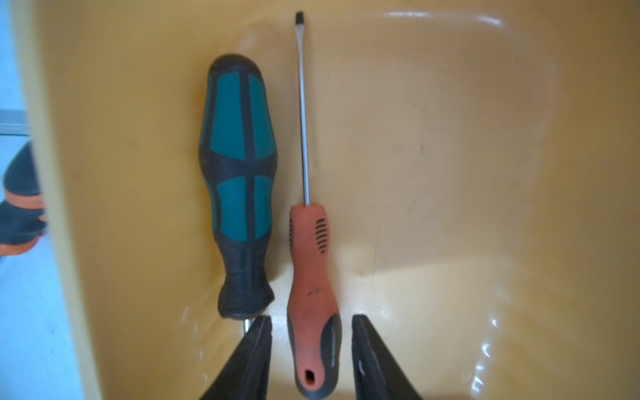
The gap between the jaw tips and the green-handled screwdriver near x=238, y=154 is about 73 mm.
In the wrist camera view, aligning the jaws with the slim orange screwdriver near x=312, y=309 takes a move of 0 mm to the left and 12 mm up.
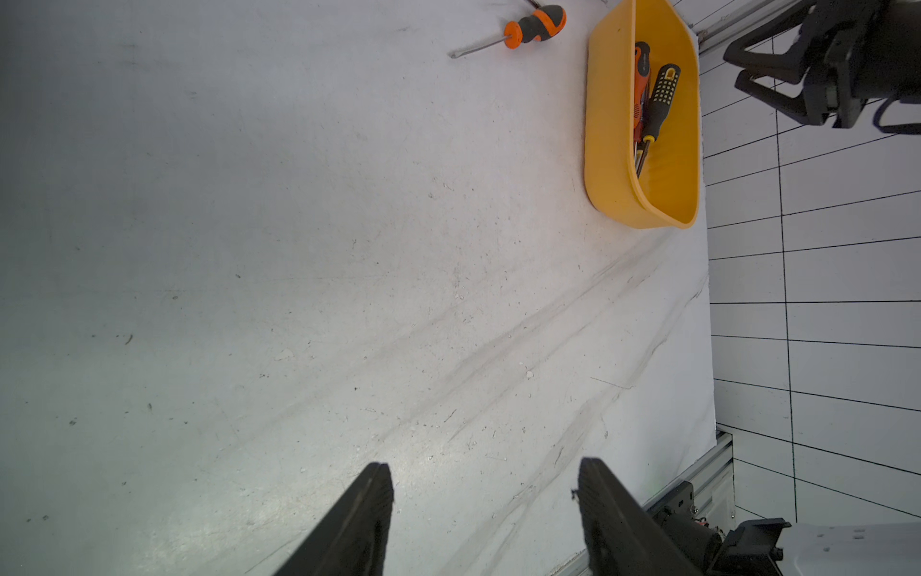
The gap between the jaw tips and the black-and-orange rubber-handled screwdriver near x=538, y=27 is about 355 mm.
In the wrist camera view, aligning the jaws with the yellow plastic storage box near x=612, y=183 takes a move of 143 mm to the right and 28 mm up.
